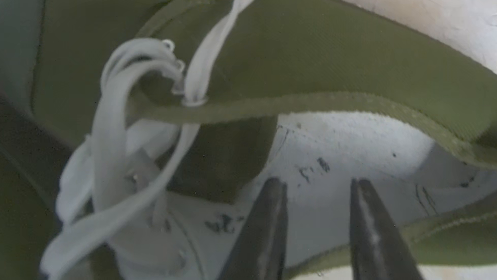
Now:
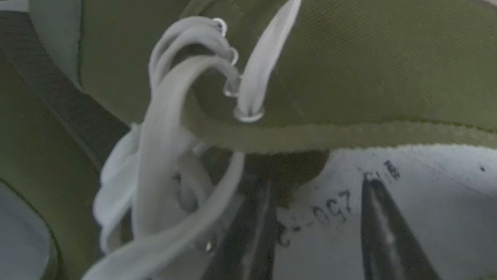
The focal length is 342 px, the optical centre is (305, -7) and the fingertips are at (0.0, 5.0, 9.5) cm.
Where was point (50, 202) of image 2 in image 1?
out of view
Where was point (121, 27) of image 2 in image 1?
[81, 50]
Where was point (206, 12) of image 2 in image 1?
[157, 34]
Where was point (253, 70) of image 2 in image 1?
[196, 66]
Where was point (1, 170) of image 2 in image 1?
out of view
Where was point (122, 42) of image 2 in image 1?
[81, 64]
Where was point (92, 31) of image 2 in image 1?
[47, 58]
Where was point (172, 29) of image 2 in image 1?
[122, 47]
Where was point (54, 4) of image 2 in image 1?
[10, 35]
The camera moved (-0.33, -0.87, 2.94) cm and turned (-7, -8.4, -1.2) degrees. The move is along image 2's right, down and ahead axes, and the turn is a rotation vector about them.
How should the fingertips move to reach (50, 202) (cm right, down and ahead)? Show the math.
In image 1: out of view, so can't triangulate
Depth ≈ 15.2 cm
Right of the camera ≈ -11.5 cm
Down from the camera ≈ 8.7 cm
Offset = (right, down, depth) − fingertips = (-11.5, 8.7, 15.2) − (0.0, 5.0, 9.5) = (-11.5, 3.7, 5.7) cm
Would closing now pinch that exact spot? no
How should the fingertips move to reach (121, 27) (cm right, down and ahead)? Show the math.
In image 1: (81, 50)
Lens distortion: small
Corrected for the turn = (81, 50) rotated by (7, 8.4, 1.2) degrees = (148, 1)
Shift in x = 148 − 121 = 27 px
Pixels from centre = 148 − 305 = -157 px
Depth = (focal length × move right − pixels from centre × move ahead) / shift = (342 × (-0.33) − (-157) × 2.94) / 27 = (-112.86 − (-461.58)) / 27 = 348.72 / 27 = 12.9 cm
Right of the camera = (x − centre x) × depth / focal length = (121 − 305) × 12.9 / 342 = -6.9 cm
Down from the camera = (y − centre y) × depth / focal length = (27 − (-7)) × 12.9 / 342 = 1.3 cm
Offset = (right, down, depth) − fingertips = (-6.9, 1.3, 12.9) − (0.0, 5.0, 9.5) = (-6.9, -3.7, 3.4) cm
Would closing now pinch that exact spot? no
